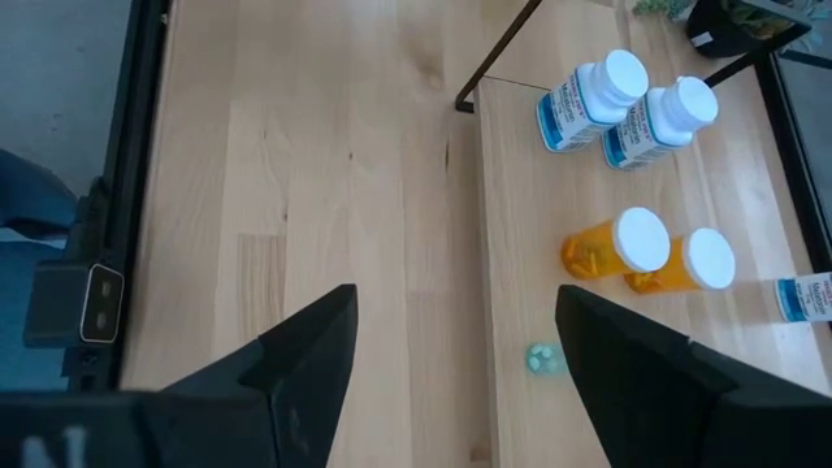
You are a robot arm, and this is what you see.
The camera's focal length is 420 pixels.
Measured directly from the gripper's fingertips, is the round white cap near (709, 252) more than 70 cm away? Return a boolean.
false
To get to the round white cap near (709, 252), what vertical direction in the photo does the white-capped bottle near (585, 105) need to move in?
down
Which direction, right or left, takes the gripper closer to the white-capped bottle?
right
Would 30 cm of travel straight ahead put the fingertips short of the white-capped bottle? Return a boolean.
false
